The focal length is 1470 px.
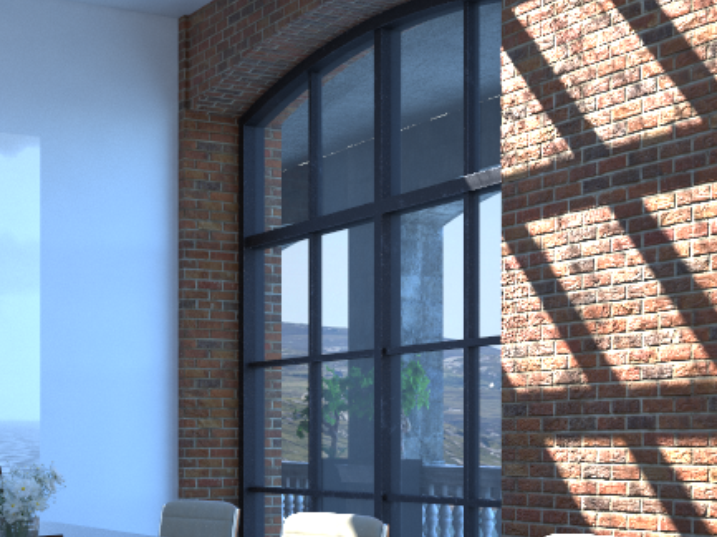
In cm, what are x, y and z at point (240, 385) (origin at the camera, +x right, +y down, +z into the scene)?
(-79, 79, 988)

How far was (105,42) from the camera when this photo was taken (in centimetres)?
981

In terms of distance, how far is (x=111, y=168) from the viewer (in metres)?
9.74

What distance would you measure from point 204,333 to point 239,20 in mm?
2037

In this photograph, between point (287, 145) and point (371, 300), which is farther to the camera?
point (287, 145)

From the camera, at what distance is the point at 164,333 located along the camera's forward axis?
9.80m

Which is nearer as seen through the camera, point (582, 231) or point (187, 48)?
point (582, 231)

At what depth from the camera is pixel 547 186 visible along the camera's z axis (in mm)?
6416

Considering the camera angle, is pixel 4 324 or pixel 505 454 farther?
pixel 4 324

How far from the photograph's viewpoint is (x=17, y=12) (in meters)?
9.54

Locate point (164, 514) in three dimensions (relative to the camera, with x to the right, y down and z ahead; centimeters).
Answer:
(-84, 107, 634)

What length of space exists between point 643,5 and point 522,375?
1641mm

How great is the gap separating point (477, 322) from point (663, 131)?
2105 mm

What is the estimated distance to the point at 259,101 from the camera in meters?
9.86

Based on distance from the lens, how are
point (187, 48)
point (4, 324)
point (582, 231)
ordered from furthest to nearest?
point (187, 48) > point (4, 324) > point (582, 231)

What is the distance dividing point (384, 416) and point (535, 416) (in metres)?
2.07

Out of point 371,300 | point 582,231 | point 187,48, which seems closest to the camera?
point 582,231

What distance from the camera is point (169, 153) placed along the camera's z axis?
9.96 m

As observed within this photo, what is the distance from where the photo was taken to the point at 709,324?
216 inches

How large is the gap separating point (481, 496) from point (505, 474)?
102 centimetres

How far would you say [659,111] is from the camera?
5.82 meters

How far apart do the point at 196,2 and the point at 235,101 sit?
26.4 inches

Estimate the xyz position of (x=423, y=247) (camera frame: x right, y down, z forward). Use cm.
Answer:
(36, -11, 816)
